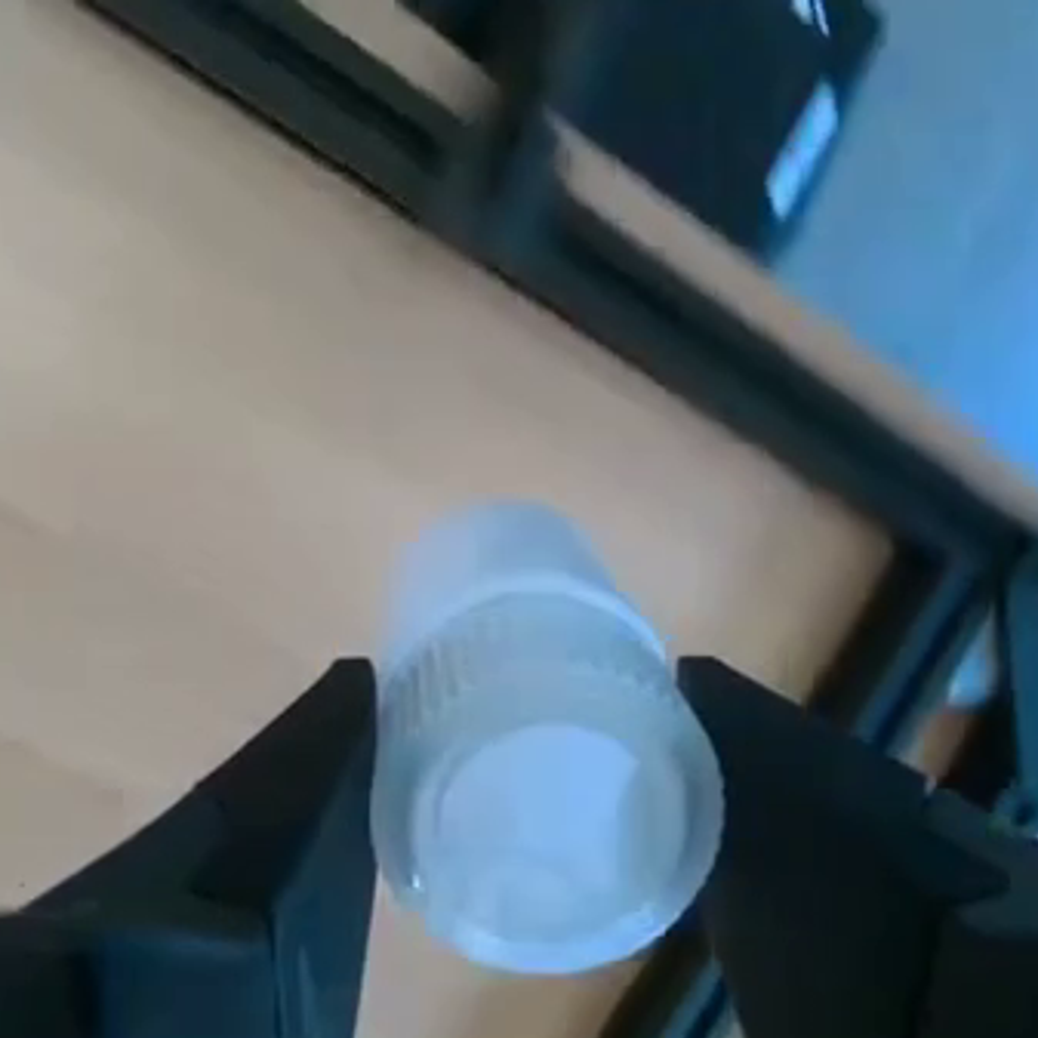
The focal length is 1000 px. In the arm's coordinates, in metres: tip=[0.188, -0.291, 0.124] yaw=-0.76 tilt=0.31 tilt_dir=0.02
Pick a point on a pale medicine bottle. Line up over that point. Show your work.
Pale medicine bottle: at (537, 786)
Where the gripper would land: (515, 714)
Error right in the picture: about -0.006 m, ignoring height (the point only appears right of the landing spot because of the viewpoint)
Error up in the picture: about 0.002 m
Picture right, in the arm's axes = (cos(yaw), sin(yaw)) = (cos(-0.76), sin(-0.76)) = (0.725, -0.689)
Picture up, in the arm's axes = (-sin(yaw), cos(yaw)) = (0.689, 0.725)
Move = error right * picture right + error up * picture up = -0.006 * (0.725, -0.689) + 0.002 * (0.689, 0.725) = (-0.003, 0.006) m
Goal = tip + move = (0.188, -0.291) + (-0.003, 0.006) = (0.185, -0.285) m
Distance to move = sqrt((-0.003)^2 + 0.006^2) = 0.007 m
Already lined up (within 0.02 m)? 0.007 < 0.02, so yes
